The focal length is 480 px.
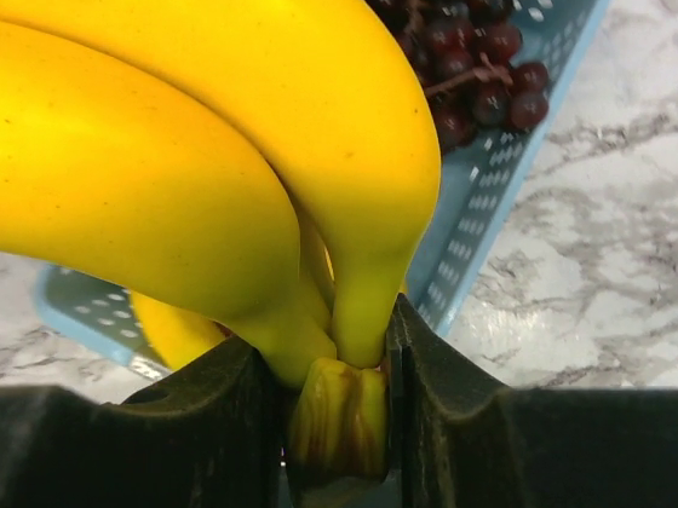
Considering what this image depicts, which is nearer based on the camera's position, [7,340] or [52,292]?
[52,292]

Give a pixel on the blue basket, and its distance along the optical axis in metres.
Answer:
[507,180], 0.236 metres

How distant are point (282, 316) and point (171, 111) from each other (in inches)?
1.81

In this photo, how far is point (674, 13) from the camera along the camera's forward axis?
0.291 meters

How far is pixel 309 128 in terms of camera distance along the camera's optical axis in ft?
0.286

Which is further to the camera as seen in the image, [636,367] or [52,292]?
[636,367]

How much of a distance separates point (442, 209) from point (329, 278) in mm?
212

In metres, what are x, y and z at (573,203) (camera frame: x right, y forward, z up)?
(0.155, 0.308, 0.033)

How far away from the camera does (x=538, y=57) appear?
287 mm

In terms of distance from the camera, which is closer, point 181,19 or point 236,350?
point 181,19

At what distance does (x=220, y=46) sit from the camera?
8.1 cm

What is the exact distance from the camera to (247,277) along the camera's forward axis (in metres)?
0.091

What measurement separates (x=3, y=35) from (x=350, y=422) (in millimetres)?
92

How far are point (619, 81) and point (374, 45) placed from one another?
286 mm

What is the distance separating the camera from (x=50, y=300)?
262 mm

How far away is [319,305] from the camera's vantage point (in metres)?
0.114

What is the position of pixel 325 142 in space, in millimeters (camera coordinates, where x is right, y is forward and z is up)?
(-3, 88, 21)

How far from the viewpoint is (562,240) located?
310 millimetres
